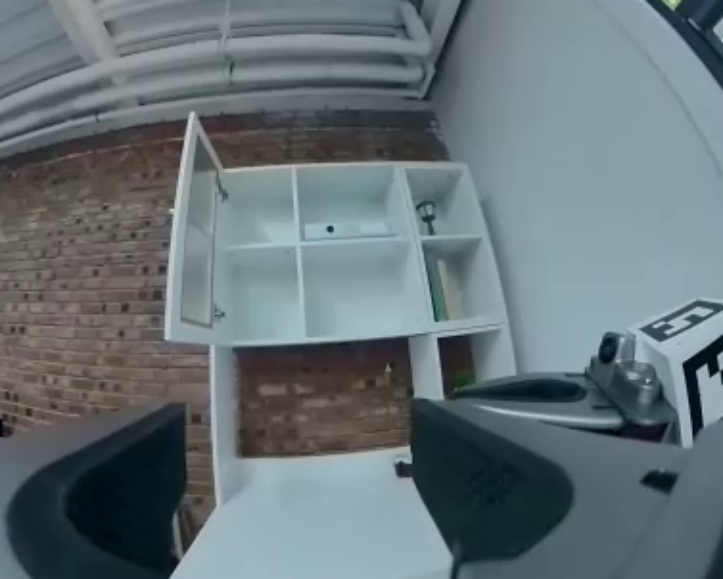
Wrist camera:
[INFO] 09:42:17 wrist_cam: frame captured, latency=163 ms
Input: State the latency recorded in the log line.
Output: The recorded latency is 163 ms.
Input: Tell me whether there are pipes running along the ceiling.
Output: Yes, there are.
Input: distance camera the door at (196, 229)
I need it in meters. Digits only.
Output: 0.733
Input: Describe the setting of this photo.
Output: It is an indoor space with a brick wall on one side and a plain pale wall on the other.
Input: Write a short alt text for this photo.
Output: A robot gripper faces a white shelving unit with an open glass-fronted door.
